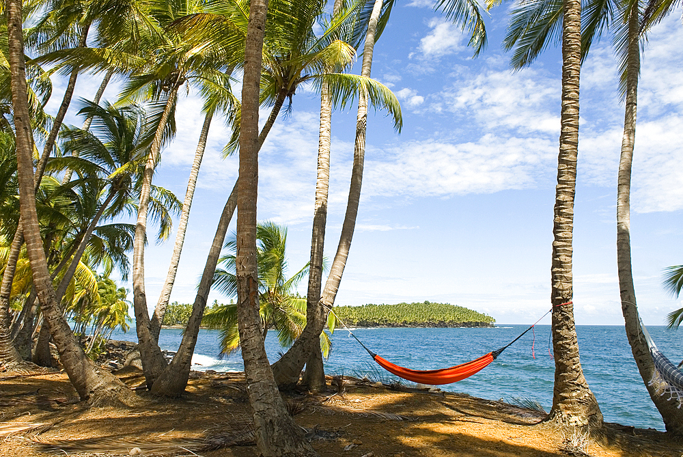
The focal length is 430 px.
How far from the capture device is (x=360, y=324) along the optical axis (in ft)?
194

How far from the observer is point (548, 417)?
15.0 ft

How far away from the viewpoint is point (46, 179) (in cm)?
1220

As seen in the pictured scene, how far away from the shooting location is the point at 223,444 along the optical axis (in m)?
3.74

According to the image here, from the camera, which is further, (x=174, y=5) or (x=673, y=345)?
(x=673, y=345)

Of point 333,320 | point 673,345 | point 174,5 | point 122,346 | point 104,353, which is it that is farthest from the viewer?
point 673,345

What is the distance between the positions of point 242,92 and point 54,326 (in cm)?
370

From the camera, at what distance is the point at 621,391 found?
1461 cm

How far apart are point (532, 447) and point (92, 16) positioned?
28.2 feet

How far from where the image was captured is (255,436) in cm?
345

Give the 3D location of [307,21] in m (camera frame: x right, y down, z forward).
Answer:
(-0.47, -2.87, 6.03)

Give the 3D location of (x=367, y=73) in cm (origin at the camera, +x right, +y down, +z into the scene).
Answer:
(41, -248, 695)

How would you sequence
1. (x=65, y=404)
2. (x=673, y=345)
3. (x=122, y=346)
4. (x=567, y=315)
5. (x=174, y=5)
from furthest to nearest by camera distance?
1. (x=673, y=345)
2. (x=122, y=346)
3. (x=174, y=5)
4. (x=65, y=404)
5. (x=567, y=315)

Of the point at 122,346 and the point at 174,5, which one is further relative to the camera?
the point at 122,346

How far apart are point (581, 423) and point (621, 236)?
2.37m

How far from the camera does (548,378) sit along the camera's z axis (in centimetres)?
1686

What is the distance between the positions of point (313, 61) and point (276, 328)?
6469 mm

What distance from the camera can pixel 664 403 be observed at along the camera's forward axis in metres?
4.74

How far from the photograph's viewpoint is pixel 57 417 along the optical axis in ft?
15.8

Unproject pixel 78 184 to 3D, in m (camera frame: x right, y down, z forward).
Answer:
(-6.04, -1.00, 9.97)

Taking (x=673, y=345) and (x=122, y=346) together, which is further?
(x=673, y=345)

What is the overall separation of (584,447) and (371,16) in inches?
279

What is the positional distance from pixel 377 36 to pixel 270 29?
304cm
